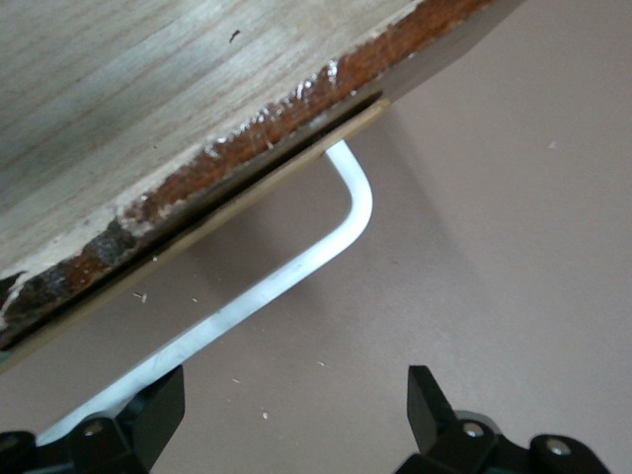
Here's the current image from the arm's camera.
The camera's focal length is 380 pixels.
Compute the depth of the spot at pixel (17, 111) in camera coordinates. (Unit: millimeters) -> About 177 millimeters from the camera.
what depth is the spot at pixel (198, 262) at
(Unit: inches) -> Approximately 10.7 inches.
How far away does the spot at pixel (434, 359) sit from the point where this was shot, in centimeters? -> Estimated at 28.5 centimeters.
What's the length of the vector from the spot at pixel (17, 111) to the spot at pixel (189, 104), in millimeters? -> About 80 millimeters.
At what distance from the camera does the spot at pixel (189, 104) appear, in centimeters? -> Approximately 18.0 centimeters.
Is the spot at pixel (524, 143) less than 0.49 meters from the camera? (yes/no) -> Yes.
